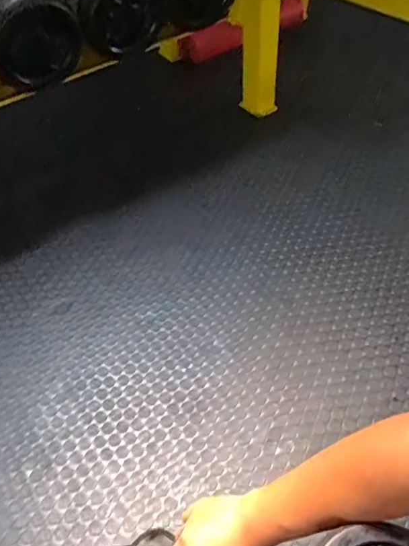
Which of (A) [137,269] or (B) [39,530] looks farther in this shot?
(A) [137,269]

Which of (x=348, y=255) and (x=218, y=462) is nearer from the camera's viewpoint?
(x=218, y=462)

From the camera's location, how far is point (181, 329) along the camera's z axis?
808mm

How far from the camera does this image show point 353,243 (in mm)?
925

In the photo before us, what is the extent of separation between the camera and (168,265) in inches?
35.15

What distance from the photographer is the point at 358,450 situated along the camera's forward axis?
0.392 meters

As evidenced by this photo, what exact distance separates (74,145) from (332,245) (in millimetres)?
559

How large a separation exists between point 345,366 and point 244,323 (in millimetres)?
180

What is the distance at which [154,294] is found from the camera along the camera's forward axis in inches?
33.86

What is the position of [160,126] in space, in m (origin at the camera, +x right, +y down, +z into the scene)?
(-0.099, -0.325, 1.059)

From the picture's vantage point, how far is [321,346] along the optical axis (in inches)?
30.13

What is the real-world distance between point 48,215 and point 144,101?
0.317 meters

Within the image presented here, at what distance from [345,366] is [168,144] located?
62.7 centimetres

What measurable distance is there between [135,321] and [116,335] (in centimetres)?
4.2

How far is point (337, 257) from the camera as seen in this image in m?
0.900

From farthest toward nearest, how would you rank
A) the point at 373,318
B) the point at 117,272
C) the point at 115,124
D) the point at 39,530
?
the point at 115,124 > the point at 117,272 > the point at 373,318 > the point at 39,530

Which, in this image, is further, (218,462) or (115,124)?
(115,124)

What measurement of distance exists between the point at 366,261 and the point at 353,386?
0.895 feet

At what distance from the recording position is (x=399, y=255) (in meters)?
0.878

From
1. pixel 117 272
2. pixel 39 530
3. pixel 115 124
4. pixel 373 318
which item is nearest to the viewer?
pixel 39 530

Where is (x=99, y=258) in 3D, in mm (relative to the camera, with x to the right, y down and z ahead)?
(-205, -28, 922)

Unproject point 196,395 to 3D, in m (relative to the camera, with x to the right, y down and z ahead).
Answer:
(-0.012, 0.191, 0.726)

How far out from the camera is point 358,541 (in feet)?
1.298
